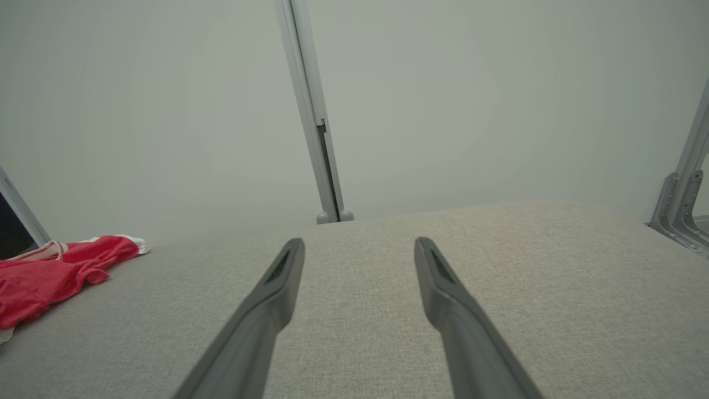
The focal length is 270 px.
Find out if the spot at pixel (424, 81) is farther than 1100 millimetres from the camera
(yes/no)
no
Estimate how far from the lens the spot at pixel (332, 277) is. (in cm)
32.6
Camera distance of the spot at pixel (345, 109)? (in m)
0.695
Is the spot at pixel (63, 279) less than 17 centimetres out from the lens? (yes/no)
no
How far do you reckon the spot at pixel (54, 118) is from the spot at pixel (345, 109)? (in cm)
82.7
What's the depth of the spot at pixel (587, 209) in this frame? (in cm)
40.8
